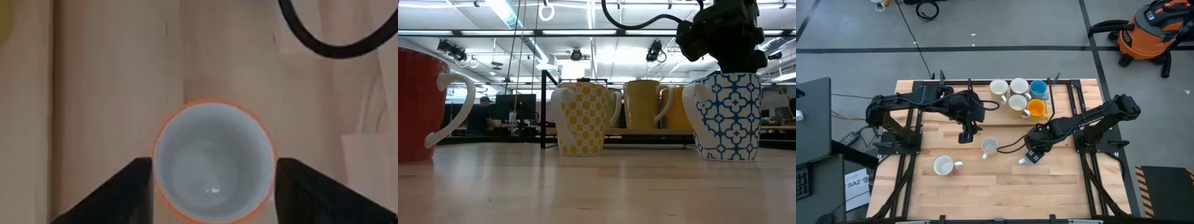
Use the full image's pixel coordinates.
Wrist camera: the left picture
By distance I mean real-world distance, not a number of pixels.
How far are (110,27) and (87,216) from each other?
0.38 m

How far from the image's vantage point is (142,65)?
16.93 inches

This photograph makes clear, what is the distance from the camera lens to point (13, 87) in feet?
1.22

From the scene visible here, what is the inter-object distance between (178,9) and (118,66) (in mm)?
81

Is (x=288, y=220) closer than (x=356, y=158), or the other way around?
(x=288, y=220)

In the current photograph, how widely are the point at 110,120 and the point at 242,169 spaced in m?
0.14

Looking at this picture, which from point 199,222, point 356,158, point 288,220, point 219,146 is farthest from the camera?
point 356,158

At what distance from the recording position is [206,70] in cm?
43.2

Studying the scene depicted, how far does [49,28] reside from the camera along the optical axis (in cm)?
38.8

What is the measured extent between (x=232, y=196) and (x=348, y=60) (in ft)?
0.62

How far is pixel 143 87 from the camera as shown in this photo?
0.42 metres

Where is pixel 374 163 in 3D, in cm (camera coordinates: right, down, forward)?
(15.7, 4.6, 42.0)

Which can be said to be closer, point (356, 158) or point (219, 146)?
point (219, 146)

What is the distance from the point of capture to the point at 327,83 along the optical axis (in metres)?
0.43

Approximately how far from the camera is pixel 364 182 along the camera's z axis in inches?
16.38

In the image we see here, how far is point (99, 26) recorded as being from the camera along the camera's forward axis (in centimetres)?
43.6

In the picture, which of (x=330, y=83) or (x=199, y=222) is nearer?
(x=199, y=222)

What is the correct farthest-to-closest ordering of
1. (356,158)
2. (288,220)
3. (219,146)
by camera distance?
(356,158) > (219,146) > (288,220)

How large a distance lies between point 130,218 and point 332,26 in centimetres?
40.9

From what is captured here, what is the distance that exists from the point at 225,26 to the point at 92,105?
147mm

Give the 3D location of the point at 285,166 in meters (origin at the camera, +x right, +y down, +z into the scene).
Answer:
(0.019, 0.012, 0.103)

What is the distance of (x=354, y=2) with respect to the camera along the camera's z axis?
45.5 centimetres

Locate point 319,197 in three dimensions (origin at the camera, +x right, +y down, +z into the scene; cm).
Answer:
(2.2, 1.5, 8.4)
